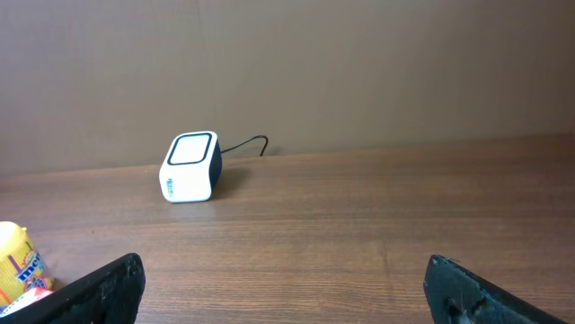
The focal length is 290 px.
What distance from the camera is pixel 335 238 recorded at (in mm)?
381

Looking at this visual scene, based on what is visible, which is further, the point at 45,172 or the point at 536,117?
the point at 45,172

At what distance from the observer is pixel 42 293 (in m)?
0.31

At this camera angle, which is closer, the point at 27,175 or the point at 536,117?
the point at 536,117

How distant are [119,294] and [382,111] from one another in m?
0.59

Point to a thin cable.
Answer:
(247, 142)

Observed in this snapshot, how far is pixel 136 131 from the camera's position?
0.67 meters

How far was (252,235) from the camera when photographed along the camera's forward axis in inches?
15.97

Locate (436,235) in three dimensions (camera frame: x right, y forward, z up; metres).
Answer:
(0.189, 0.362, -0.093)

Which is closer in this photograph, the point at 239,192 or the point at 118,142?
the point at 239,192

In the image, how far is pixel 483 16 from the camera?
0.51m

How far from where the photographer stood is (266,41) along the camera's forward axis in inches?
22.17

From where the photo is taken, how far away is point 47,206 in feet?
1.83

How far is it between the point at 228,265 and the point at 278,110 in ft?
1.16

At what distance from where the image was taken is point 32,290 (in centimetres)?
31.5

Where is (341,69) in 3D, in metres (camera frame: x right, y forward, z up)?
(0.112, 0.572, 0.179)

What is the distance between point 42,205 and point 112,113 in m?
0.23

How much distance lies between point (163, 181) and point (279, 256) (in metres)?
0.26
